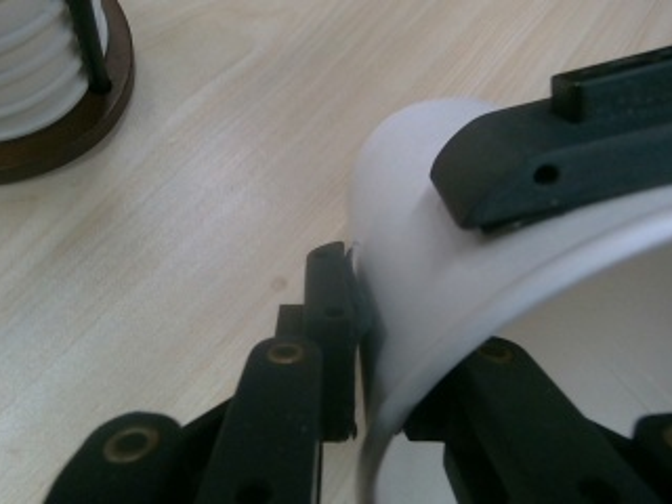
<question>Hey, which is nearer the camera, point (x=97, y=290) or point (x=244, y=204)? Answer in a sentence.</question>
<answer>Comparing how far point (x=97, y=290) and point (x=244, y=204) are from the camera, the nearer is point (x=97, y=290).</answer>
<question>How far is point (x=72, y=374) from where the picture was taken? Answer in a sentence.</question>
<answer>The distance from the camera to point (x=72, y=374) is 14.7 cm.</answer>
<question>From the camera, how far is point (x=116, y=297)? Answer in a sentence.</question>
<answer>Point (x=116, y=297) sits 15.8 cm from the camera.</answer>
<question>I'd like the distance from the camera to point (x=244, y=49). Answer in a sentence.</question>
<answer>The image puts point (x=244, y=49) at a depth of 20.7 cm.</answer>
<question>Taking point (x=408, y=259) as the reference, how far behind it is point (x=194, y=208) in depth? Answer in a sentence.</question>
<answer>The front-to-back separation from point (x=408, y=259) back to point (x=194, y=208) is 9.5 cm.</answer>
